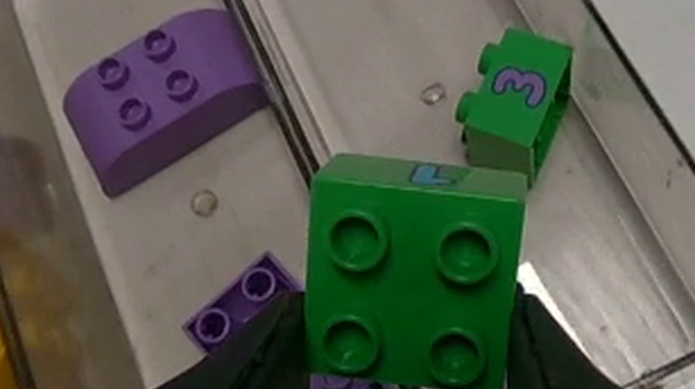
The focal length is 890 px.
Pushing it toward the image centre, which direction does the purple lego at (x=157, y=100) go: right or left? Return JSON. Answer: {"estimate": "right"}
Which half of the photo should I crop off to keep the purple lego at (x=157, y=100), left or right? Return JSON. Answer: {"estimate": "right"}
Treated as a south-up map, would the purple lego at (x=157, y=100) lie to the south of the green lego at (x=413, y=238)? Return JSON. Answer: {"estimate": "yes"}
